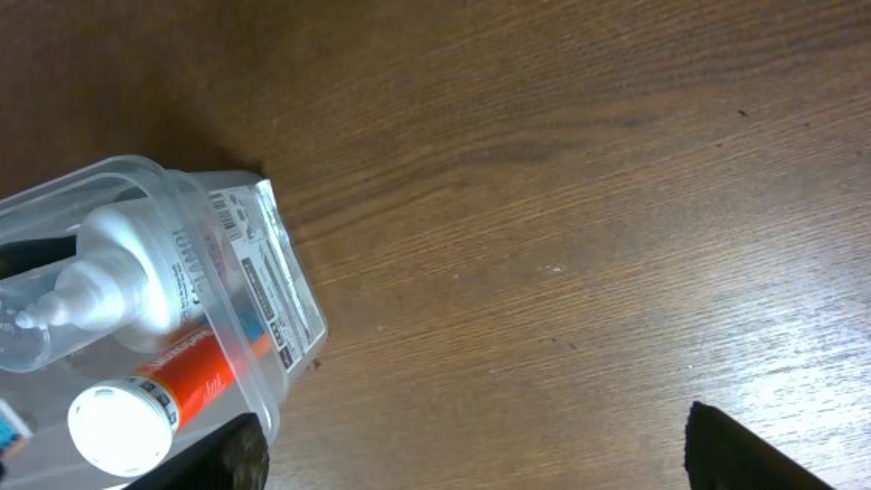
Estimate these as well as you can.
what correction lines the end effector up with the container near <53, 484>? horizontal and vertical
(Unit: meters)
Left by 0.293 m; down by 0.230 m.
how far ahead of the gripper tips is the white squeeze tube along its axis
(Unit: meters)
Around 0.089 m.
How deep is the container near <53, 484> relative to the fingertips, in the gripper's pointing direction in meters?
Around 0.188 m.
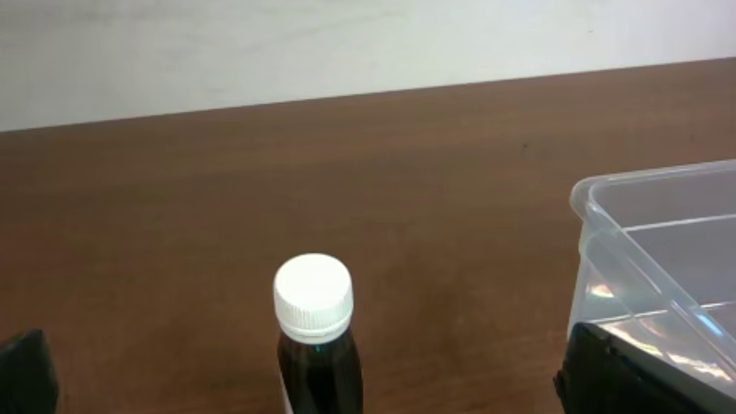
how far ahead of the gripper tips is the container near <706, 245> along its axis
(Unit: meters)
Around 0.179 m.
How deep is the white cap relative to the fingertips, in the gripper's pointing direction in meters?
Around 0.091 m.
